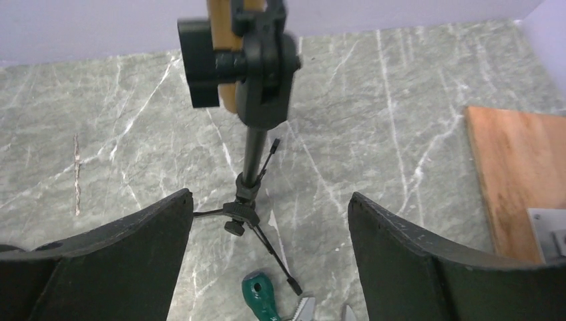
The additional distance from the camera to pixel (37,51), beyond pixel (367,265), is 262 millimeters.
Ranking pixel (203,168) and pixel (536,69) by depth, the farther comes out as pixel (536,69).
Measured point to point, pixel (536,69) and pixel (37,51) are 843 millimeters apart.
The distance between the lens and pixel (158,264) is 108 millimeters.
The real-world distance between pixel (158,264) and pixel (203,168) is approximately 279 millimeters.
